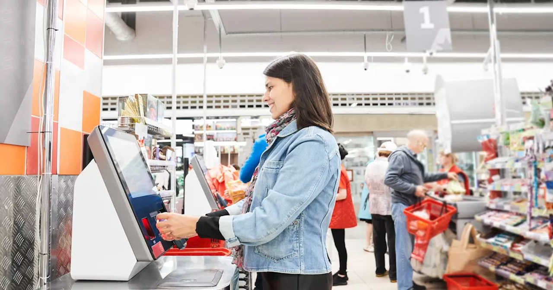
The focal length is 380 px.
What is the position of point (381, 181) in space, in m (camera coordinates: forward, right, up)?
(4.93, 1.37, -0.48)

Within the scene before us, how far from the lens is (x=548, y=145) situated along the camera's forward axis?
8.98ft

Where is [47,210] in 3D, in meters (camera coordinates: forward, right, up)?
(1.34, -0.81, -0.23)

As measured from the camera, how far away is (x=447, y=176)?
4559mm

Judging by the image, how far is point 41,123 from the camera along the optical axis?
4.59ft

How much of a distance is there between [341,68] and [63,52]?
7.82m

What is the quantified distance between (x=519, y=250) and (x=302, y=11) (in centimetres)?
761

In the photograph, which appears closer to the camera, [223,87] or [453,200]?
[453,200]

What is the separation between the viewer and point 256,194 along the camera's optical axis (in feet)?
4.19

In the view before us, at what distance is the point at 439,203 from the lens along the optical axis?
13.0 ft

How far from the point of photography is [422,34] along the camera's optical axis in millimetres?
4352

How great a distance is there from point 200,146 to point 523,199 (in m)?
6.89

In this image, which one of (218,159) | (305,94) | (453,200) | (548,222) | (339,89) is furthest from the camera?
(339,89)

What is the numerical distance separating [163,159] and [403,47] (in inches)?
335

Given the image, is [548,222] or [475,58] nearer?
[548,222]

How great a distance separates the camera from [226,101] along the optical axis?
900 centimetres

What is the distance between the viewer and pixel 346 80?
888 cm

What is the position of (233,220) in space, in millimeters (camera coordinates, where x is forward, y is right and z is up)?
(1151, -132, -231)

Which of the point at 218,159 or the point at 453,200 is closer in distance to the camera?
the point at 453,200

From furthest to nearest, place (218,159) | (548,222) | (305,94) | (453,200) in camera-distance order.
(218,159), (453,200), (548,222), (305,94)

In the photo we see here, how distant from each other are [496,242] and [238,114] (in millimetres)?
6383

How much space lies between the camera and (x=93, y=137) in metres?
1.25

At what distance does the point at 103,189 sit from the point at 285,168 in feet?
2.10
